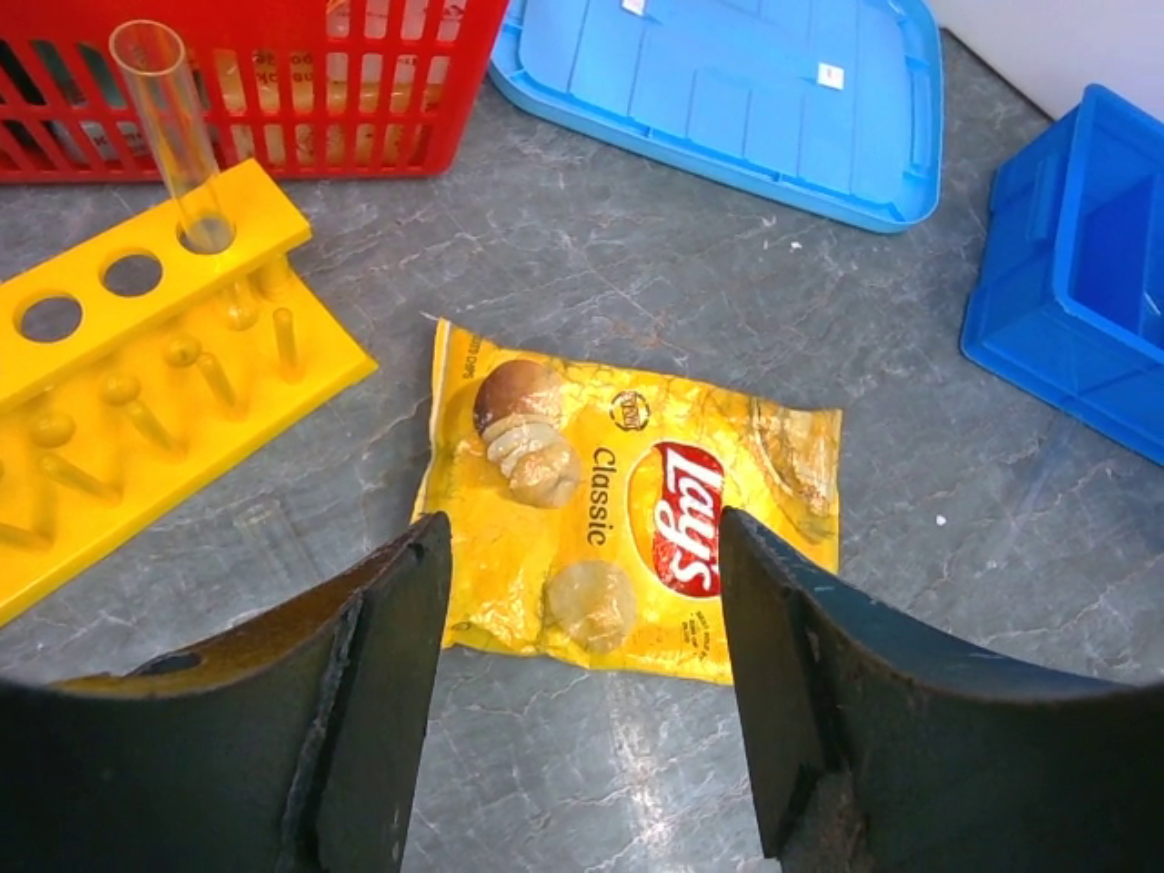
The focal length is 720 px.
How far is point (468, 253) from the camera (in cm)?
41.3
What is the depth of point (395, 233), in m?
0.405
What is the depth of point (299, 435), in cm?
35.9
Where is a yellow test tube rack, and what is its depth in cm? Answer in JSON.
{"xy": [148, 364], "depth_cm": 33.6}
